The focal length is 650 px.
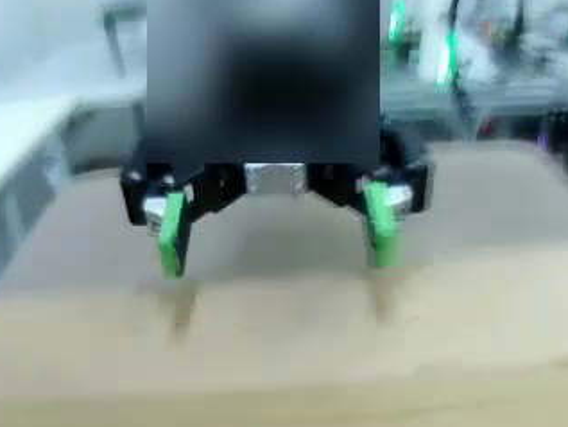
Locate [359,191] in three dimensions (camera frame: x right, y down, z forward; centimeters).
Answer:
(3.6, -1.1, 31.0)

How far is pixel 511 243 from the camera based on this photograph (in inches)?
22.01

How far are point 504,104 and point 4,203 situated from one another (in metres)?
1.277

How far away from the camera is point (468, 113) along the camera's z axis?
1.666 meters

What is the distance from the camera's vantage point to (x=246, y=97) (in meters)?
0.318

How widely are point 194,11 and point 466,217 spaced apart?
38.5cm

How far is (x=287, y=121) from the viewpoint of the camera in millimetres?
319

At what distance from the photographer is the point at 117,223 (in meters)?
0.657

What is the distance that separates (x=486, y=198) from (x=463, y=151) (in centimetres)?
13.4

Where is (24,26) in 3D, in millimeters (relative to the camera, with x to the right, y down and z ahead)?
(-1083, -821, 2541)

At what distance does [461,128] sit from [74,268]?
4.391 ft

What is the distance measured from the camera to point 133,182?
0.305 m

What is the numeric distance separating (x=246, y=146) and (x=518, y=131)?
1840mm

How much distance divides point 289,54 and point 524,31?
196.7cm

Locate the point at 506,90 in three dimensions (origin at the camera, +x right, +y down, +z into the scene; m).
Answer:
(0.585, -0.336, 1.643)

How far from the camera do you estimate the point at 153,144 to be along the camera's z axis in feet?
1.054

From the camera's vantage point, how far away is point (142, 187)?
0.305 m

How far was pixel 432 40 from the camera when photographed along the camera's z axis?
1.672 meters
